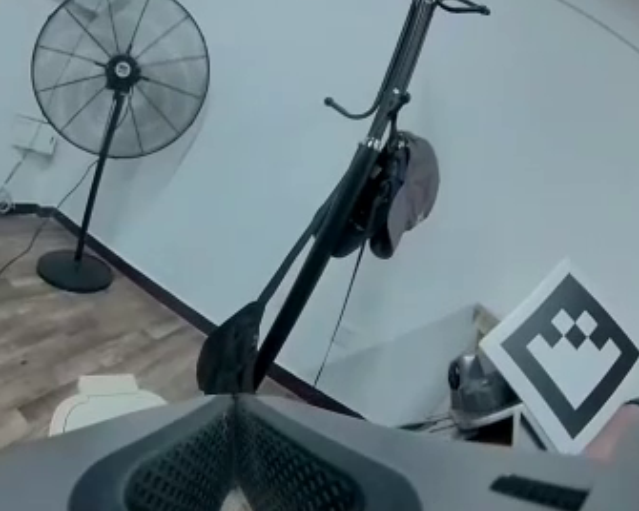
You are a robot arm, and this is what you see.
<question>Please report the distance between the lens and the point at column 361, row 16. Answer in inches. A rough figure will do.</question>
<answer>Its depth is about 47in.</answer>
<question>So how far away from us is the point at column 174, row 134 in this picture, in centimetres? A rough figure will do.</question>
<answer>Close to 126cm.</answer>
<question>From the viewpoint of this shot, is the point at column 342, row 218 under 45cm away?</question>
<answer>Nope</answer>
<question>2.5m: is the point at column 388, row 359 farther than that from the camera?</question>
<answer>Nope</answer>
